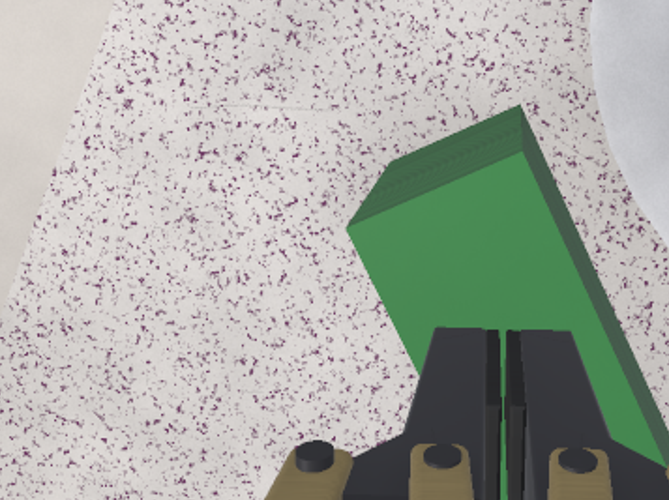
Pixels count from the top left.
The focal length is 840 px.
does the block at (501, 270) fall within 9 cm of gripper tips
Yes.
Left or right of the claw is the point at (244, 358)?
left
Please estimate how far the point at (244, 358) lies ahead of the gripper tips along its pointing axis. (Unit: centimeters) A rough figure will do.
12
